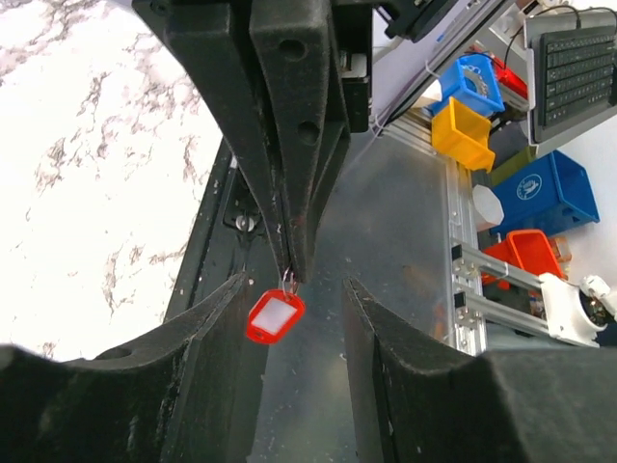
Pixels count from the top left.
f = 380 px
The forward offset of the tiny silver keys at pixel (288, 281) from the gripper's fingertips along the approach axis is 1.8 cm.
